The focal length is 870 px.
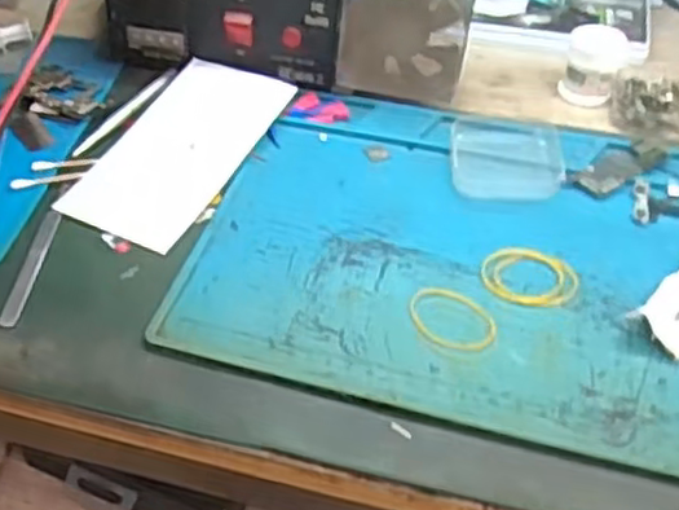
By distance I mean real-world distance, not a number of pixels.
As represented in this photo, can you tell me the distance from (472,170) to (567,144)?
6.8 cm

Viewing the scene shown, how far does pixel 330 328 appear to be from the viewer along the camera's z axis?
17.57 inches

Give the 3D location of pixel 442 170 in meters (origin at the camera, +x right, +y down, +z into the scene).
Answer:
(0.062, -0.051, 0.546)

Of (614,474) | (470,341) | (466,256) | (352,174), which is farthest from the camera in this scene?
(352,174)

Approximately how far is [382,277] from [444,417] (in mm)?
94

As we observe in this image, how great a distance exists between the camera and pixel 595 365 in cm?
43.8

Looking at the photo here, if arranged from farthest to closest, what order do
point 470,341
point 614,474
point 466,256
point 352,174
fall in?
1. point 352,174
2. point 466,256
3. point 470,341
4. point 614,474

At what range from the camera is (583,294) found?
474 millimetres

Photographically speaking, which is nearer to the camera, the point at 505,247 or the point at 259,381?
the point at 259,381

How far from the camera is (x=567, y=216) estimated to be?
1.701ft

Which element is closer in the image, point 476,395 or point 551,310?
point 476,395

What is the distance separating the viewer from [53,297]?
452 mm

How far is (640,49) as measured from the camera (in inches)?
26.16

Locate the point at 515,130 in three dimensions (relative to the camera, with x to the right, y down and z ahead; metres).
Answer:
(0.107, -0.077, 0.562)

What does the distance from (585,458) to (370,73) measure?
30.2cm

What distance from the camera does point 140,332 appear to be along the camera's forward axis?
1.438 ft

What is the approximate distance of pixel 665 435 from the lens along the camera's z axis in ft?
1.346

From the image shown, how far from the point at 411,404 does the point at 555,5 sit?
41.2 centimetres

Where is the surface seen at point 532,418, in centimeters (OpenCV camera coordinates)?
(8.8, 7.6, 41.4)

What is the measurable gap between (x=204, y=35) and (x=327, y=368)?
0.270 metres

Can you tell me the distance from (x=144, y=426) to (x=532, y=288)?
21.5cm

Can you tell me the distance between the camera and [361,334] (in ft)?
1.458

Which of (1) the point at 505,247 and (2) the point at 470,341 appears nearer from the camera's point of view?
(2) the point at 470,341
